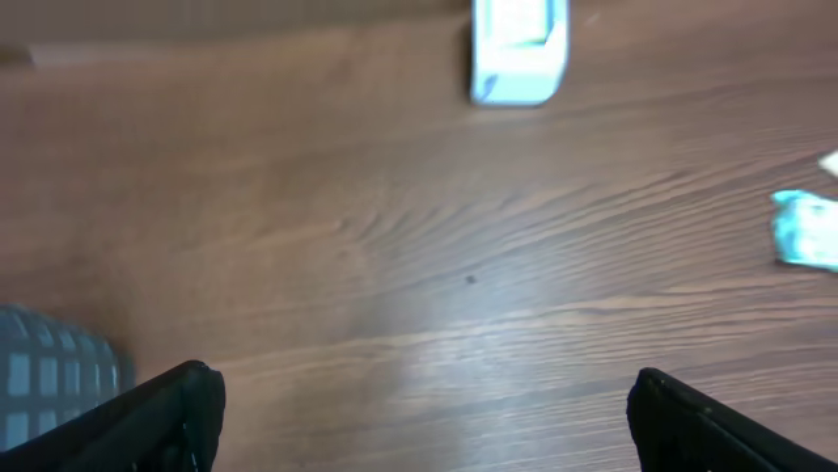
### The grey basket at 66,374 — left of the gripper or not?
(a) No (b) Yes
b

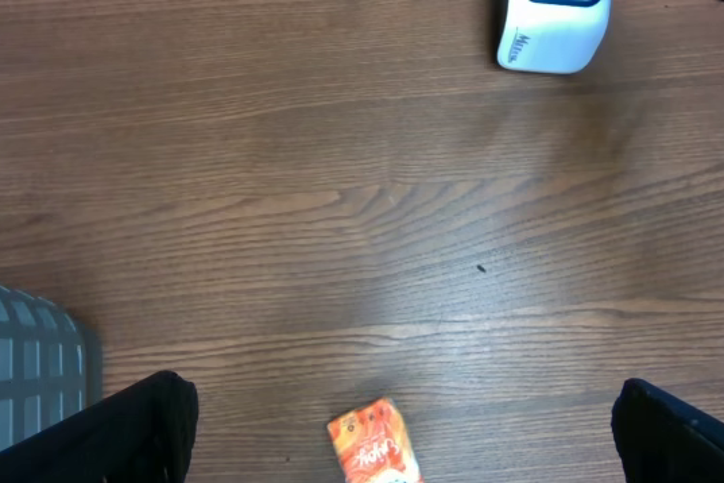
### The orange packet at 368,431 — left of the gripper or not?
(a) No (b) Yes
b

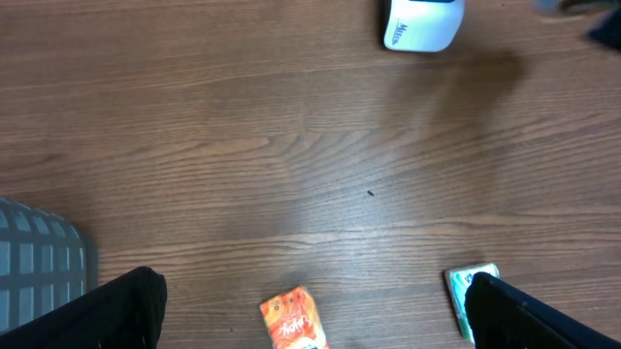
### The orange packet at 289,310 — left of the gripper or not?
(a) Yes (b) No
a

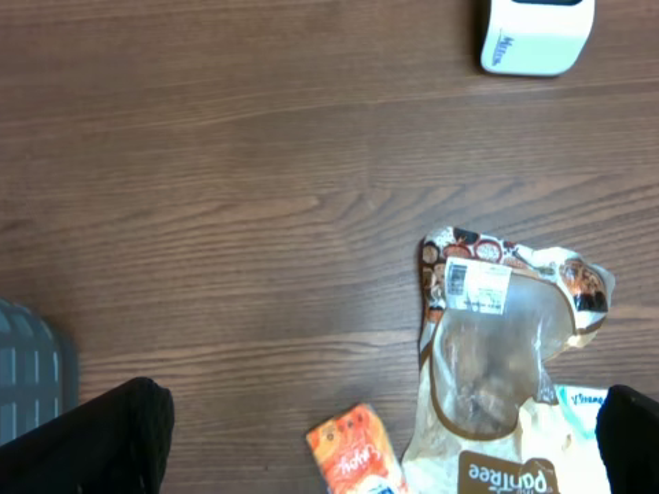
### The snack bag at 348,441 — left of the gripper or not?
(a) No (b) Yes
b

